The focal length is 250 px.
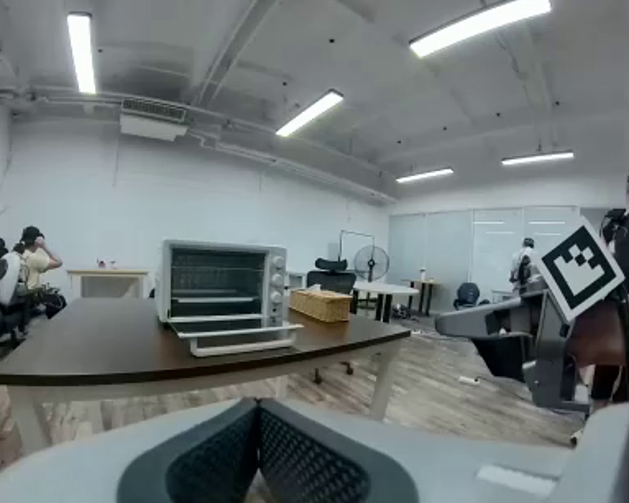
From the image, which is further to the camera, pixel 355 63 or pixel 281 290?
pixel 355 63

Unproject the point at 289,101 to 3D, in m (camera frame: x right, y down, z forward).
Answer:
(-0.323, -2.558, 3.950)

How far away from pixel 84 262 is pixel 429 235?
7.103 m

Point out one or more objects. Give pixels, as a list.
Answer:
- oven [220,288]

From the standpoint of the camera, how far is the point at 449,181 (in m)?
6.003

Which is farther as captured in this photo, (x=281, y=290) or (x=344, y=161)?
(x=344, y=161)

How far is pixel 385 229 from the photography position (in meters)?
7.072

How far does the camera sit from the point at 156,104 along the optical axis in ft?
9.065

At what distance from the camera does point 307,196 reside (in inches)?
213.48

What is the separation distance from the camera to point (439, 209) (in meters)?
6.074

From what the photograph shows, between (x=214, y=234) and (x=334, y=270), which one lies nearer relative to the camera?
(x=334, y=270)

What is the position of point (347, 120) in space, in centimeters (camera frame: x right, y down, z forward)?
(68.5, -246.6, 458.8)

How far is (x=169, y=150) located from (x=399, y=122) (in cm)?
418.5

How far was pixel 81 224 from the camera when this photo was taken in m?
2.690

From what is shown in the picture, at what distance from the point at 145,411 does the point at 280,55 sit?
413.7cm

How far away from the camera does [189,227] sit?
3.802 metres

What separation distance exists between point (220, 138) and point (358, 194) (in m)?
3.715

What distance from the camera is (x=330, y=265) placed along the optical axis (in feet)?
8.948
